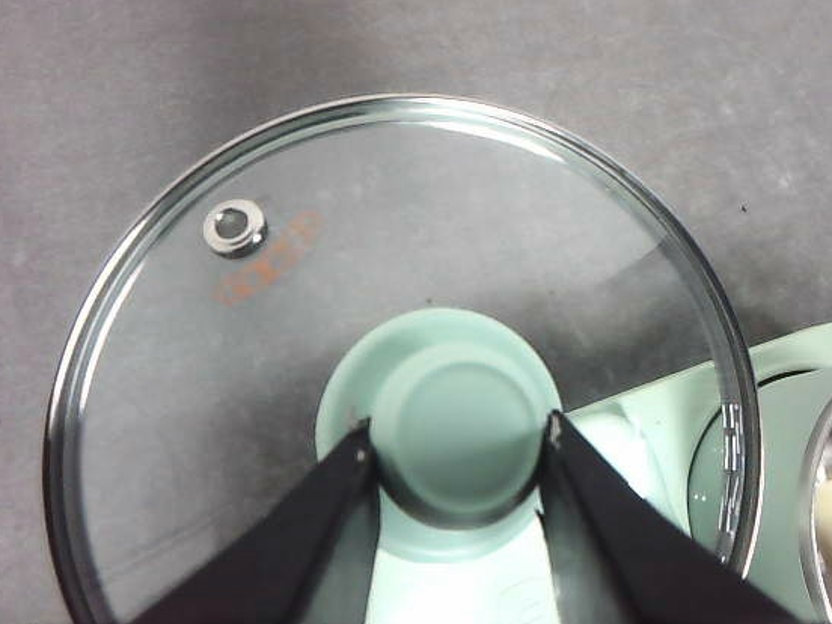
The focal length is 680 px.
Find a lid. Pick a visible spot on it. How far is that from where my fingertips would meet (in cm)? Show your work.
Where the fingertips would meet: pixel (465, 438), depth: about 12.3 cm
Lid: pixel (356, 213), depth: about 39.7 cm
Forward = object depth - fingertip depth = 39.7 - 12.3 = 27.4 cm
Right of the fingertips: about -6.1 cm
Down from the fingertips: about -6.5 cm
Distance = sqrt(forward^2 + right^2 + down^2) = sqrt(27.4^2 + (-6.1)^2 + (-6.5)^2) = 28.8 cm
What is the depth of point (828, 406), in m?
0.282
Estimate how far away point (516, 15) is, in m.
0.467
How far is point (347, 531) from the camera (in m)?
0.090
